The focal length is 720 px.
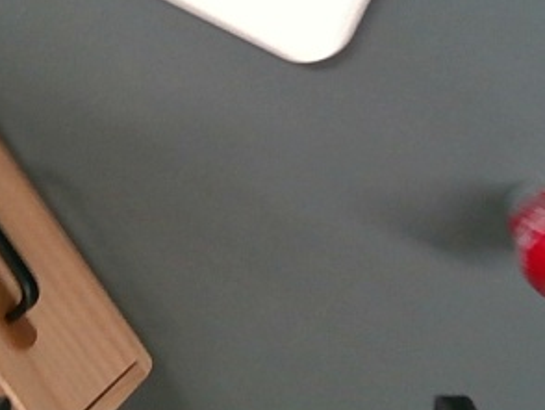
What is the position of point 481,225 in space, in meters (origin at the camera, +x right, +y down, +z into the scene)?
(0.158, 0.015, 0.545)

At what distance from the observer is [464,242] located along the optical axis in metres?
0.55

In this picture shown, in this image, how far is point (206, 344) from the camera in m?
0.62

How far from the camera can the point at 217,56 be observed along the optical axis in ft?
1.84

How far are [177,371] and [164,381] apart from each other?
0.02 m

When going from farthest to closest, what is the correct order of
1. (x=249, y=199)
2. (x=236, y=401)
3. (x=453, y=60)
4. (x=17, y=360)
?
1. (x=236, y=401)
2. (x=249, y=199)
3. (x=453, y=60)
4. (x=17, y=360)

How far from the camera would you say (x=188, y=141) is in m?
0.58

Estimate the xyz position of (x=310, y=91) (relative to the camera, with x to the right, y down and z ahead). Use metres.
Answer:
(0.029, -0.088, 0.551)

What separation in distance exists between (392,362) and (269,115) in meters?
0.22

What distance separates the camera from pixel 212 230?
0.60 metres

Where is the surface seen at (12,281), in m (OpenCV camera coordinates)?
(-0.189, 0.055, 0.518)

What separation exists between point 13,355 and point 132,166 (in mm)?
185

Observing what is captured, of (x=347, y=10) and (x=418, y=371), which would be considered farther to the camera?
(x=418, y=371)

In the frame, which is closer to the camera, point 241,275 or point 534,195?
point 534,195

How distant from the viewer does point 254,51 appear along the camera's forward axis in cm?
55.4

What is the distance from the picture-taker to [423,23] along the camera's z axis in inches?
20.53

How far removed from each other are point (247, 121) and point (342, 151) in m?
0.08

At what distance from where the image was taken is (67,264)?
600 mm

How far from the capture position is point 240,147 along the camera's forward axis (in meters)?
0.57

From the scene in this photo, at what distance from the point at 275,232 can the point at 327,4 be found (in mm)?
185

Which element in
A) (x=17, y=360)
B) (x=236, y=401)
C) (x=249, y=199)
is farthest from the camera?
(x=236, y=401)

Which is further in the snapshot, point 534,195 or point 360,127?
point 360,127

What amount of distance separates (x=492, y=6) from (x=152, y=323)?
14.96 inches
